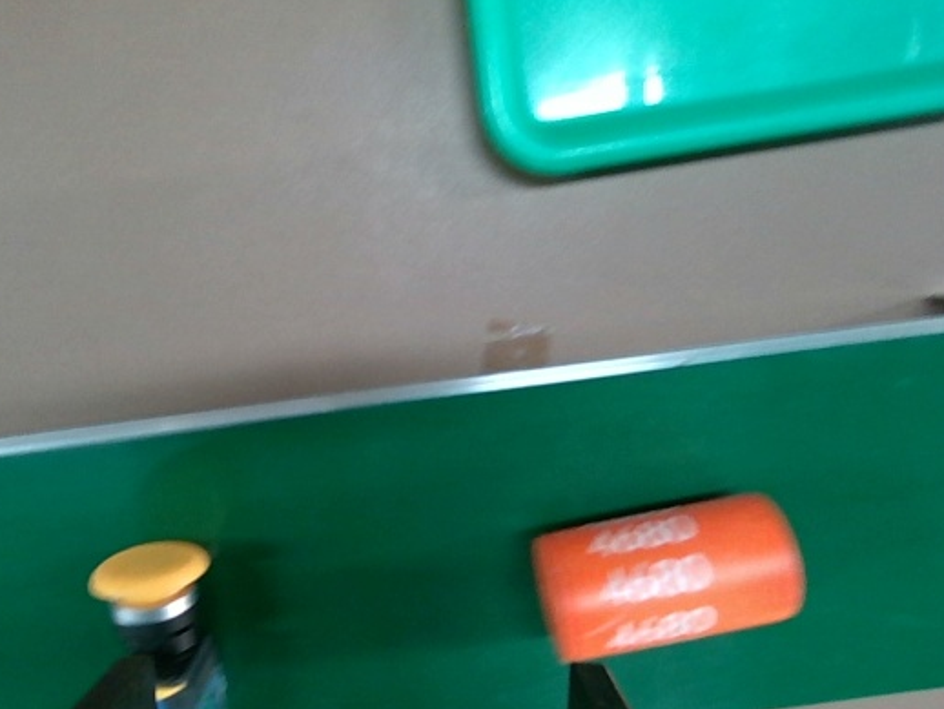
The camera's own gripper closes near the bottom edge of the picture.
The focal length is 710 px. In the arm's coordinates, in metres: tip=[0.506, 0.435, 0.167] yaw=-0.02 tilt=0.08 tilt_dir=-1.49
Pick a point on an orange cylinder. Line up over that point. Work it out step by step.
Orange cylinder: at (708, 567)
Spot straight below the gripper: (380, 530)
Error right in the image: about 0.109 m
Error up in the image: about -0.003 m
Image right, in the arm's axes = (cos(yaw), sin(yaw)) = (cos(-0.02), sin(-0.02)) = (1.000, -0.020)
Image up, in the arm's axes = (-sin(yaw), cos(yaw)) = (0.020, 1.000)
Move = error right * image right + error up * image up = 0.109 * (1.000, -0.020) + (-0.003) * (0.020, 1.000) = (0.109, -0.005) m
Goal = tip + move = (0.506, 0.435) + (0.109, -0.005) = (0.615, 0.430) m
Length of the move = sqrt(0.109^2 + (-0.005)^2) = 0.109 m
Lined up before the move (within 0.02 m)? 0.109 >= 0.02, so no
